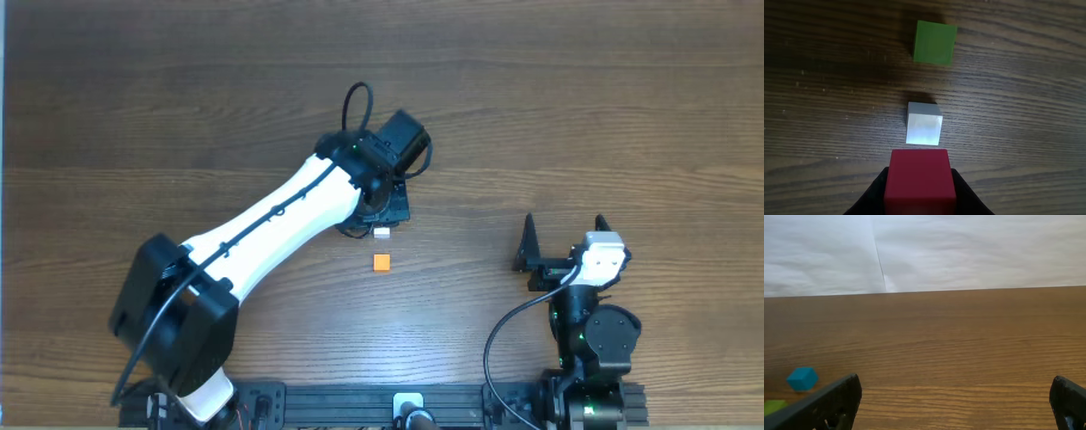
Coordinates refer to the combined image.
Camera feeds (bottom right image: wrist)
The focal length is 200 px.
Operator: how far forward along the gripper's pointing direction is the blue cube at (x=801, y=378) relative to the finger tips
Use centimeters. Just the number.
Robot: 15
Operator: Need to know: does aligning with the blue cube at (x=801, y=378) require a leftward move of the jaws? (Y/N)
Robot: Y
